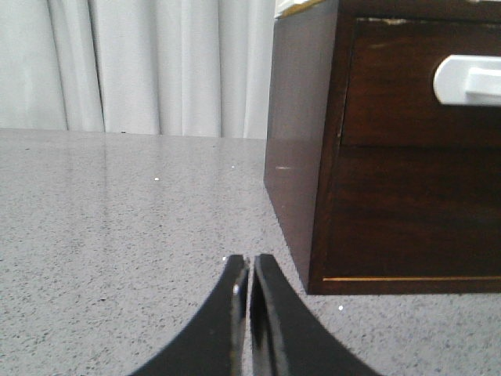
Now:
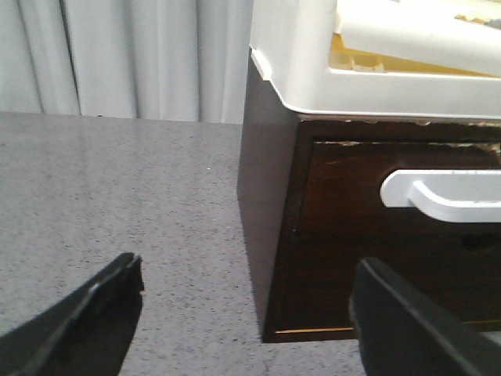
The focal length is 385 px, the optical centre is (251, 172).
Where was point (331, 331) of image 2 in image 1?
[385, 281]
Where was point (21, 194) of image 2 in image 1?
[41, 182]
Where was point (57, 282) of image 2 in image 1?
[73, 243]
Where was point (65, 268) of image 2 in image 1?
[82, 233]
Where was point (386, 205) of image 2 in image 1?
[441, 101]
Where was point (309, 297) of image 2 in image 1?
[357, 230]
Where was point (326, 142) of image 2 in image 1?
[370, 18]
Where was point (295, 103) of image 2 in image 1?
out of view
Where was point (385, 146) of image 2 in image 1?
[435, 26]
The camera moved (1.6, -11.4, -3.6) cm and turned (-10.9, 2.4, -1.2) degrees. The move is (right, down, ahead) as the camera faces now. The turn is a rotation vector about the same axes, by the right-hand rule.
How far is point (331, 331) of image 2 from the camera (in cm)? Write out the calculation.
Same point in image 1: (385, 281)
Lens distortion: small
Corrected for the turn = (385, 281) rotated by (10.9, -2.4, 1.2) degrees = (361, 207)
Shift in y = 207 − 331 = -124 px
Pixels from centre = 207 − 172 = 35 px
Depth = (focal length × move down − pixels from centre × move ahead) ÷ shift = (385 × (-11.4) − 35 × (-3.6)) ÷ (-124) = (-4389 − (-126)) ÷ (-124) = -4263 ÷ (-124) = 34.4 cm
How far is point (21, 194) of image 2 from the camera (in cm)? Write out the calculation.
Same point in image 1: (41, 182)
Lens distortion: small
Corrected for the turn = (41, 182) rotated by (10.9, -2.4, 1.2) degrees = (17, 103)
Shift in y = 103 − 194 = -91 px
Pixels from centre = 103 − 172 = -69 px
Depth = (focal length × move down − pixels from centre × move ahead) ÷ shift = (385 × (-11.4) − (-69) × (-3.6)) ÷ (-91) = (-4389 − 248.4) ÷ (-91) = -4637.4 ÷ (-91) = 51.0 cm
